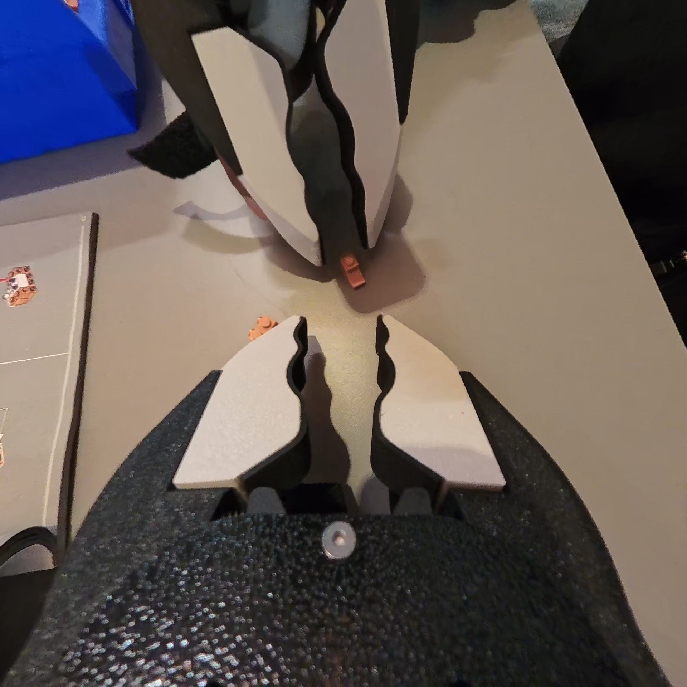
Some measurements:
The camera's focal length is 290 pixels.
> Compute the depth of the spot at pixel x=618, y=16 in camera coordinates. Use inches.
6.6 inches
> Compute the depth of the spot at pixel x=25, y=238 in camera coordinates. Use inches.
7.2 inches
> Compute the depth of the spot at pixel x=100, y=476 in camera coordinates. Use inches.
5.7 inches
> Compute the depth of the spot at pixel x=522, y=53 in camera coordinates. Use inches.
8.2 inches
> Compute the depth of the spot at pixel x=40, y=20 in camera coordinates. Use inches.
5.6 inches
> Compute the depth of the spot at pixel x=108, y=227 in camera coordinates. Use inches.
7.3 inches
